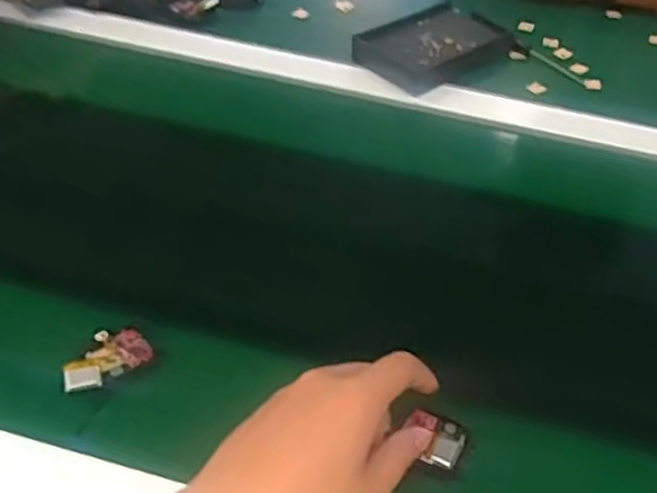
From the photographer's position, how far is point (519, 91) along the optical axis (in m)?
0.726

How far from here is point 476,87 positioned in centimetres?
72.7

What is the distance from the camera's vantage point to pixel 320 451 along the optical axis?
37.3 cm

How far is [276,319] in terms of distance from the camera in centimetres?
183.0

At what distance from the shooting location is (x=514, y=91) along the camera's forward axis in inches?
28.57

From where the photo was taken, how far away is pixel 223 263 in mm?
1823

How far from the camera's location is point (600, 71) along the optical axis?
752 millimetres

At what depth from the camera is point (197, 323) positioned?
182.1cm

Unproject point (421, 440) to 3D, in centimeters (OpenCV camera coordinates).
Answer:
(5.3, 10.7, 42.5)

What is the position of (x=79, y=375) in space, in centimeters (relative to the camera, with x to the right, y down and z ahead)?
(-14.1, 7.7, 49.0)

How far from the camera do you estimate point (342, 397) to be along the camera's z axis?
15.47 inches

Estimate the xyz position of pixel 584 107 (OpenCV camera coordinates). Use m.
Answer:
(0.244, -0.132, 0.721)
